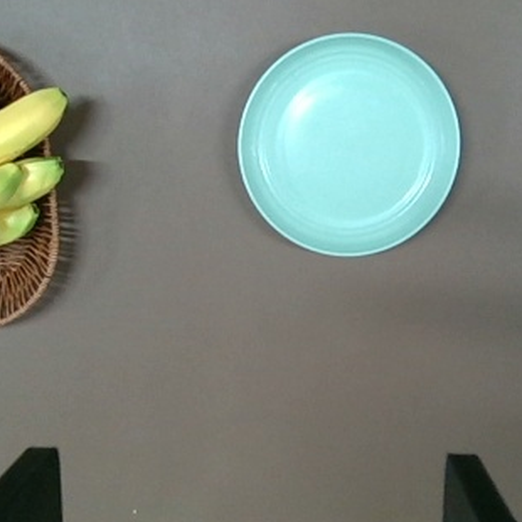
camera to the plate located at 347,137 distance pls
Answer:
60.5 cm.
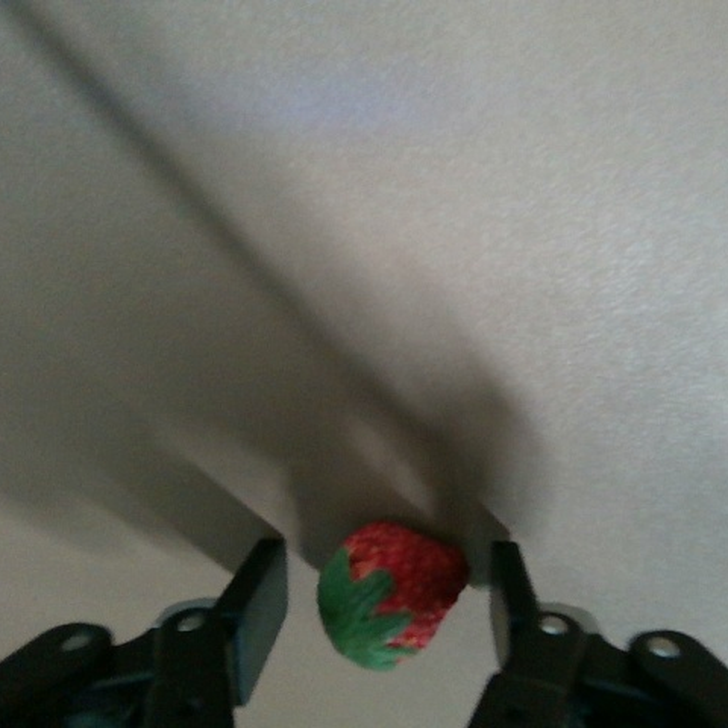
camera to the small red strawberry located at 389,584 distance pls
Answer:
13.1 cm.
